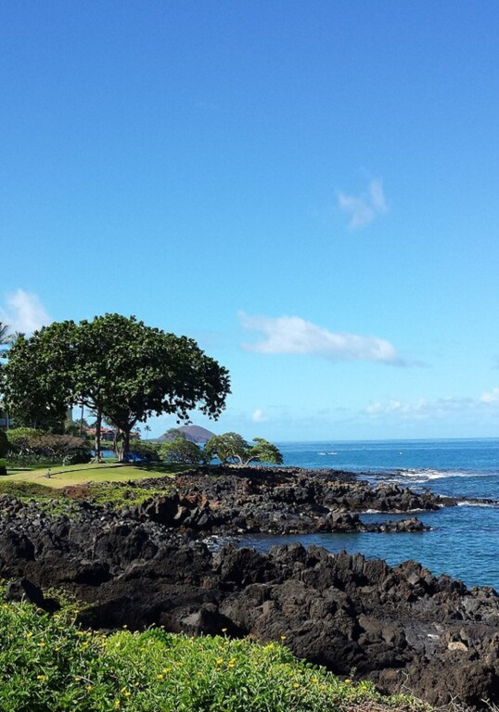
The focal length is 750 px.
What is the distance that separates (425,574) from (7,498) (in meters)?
20.4

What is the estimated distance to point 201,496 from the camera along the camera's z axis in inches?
1564

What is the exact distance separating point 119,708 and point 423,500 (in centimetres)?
4288

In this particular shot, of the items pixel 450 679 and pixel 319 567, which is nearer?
pixel 450 679

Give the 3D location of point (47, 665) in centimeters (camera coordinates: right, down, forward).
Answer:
(-227, 348, 846)

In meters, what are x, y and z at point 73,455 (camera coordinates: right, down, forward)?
(-13.96, 7.87, 59.62)

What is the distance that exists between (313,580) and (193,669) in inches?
457

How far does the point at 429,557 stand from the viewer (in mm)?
29312

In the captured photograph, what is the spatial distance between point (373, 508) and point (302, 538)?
13626mm

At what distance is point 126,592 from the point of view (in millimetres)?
16547

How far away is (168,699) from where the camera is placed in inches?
311

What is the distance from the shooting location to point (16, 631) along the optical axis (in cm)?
940

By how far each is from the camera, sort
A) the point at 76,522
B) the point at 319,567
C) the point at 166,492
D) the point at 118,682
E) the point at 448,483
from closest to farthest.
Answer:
1. the point at 118,682
2. the point at 319,567
3. the point at 76,522
4. the point at 166,492
5. the point at 448,483

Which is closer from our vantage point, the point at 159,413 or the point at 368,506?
the point at 368,506

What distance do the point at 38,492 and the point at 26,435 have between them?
31.7m

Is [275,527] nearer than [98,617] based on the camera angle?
No

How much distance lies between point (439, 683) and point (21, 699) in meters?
6.66

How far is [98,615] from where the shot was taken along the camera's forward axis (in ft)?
47.4

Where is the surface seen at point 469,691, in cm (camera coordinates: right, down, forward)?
(334, 510, 1144)

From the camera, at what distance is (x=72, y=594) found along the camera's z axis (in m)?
16.9

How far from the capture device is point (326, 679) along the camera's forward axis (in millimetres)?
10031

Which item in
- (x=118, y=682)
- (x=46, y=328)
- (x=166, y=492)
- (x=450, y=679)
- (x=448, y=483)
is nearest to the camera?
(x=118, y=682)

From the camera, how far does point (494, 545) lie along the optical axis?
3228 centimetres
